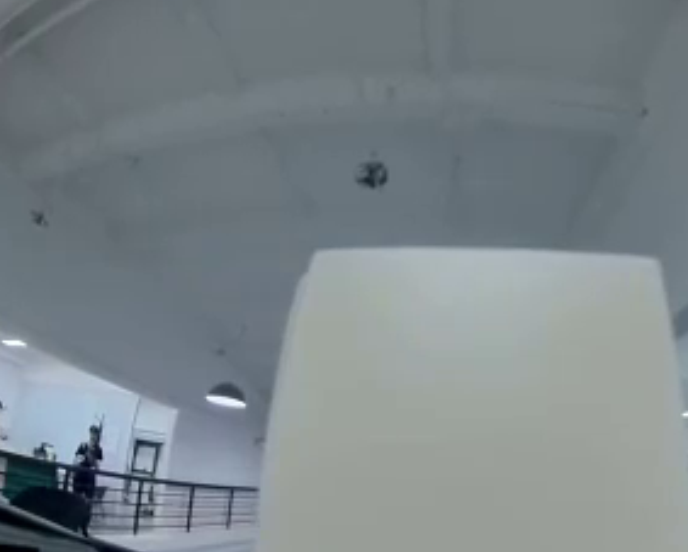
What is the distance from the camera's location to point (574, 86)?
2039 mm

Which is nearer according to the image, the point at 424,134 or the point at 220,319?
the point at 424,134

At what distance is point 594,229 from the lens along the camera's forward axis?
2.62m

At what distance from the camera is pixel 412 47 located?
87.64 inches

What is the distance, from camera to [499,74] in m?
2.18

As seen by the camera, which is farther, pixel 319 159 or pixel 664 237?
pixel 319 159

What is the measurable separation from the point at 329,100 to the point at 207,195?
5.839 feet

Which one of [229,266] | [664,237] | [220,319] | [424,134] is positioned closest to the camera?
[664,237]

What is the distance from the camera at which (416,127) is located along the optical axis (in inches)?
107.43

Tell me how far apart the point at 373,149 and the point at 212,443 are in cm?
652.6

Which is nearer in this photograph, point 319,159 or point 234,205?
point 319,159

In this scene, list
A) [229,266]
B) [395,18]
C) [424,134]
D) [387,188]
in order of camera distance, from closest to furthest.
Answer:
1. [395,18]
2. [424,134]
3. [387,188]
4. [229,266]

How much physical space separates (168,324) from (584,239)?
18.679ft

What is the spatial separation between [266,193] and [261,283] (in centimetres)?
163.3

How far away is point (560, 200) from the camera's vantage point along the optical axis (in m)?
2.87

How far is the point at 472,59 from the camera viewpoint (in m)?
2.16

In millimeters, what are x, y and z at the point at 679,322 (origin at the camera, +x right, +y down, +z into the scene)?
(1742, 172, 1397)

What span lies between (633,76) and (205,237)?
4.29 m

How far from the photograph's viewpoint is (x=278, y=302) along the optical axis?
209.95 inches

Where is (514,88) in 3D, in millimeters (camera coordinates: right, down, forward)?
(1008, -1276, 2171)

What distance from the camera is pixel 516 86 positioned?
2.17 metres

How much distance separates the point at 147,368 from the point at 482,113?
5448 millimetres

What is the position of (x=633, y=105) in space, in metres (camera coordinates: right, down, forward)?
(1.757, -1.243, 1.874)
